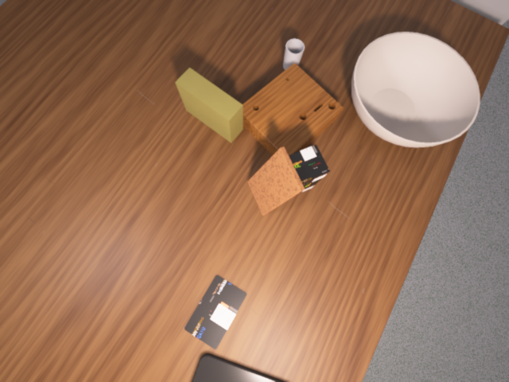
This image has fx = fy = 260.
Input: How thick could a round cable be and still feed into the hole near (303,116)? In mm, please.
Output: 12
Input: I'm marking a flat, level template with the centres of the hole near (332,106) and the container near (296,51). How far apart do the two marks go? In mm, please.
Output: 119
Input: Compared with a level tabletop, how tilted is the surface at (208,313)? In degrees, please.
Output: 0
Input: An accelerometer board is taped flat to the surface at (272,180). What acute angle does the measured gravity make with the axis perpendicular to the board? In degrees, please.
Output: 67
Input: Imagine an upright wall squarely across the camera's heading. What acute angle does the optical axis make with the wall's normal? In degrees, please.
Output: 76
